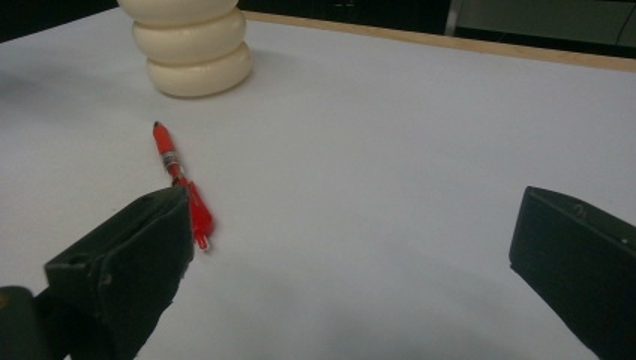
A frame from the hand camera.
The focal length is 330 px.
<question>In this photo, does the holder seen at <194, 48> lie less than 10 centimeters from the point the shot was taken from?
Options: No | Yes</question>
<answer>No</answer>
<question>Which of the two, the pen seen at <180, 176> or the spot at pixel <83, 138>, is further from the camera?
Options: the pen seen at <180, 176> | the spot at pixel <83, 138></question>
<answer>the spot at pixel <83, 138></answer>
<question>the depth at the spot at pixel <414, 176>?
Options: 81.0 centimeters | 41.9 centimeters | 11.2 centimeters | 21.7 centimeters</question>
<answer>21.7 centimeters</answer>
<question>What's farther from the viewpoint: the spot at pixel <287, 63> or the spot at pixel <558, 114>?
Options: the spot at pixel <558, 114> | the spot at pixel <287, 63></question>
<answer>the spot at pixel <287, 63></answer>
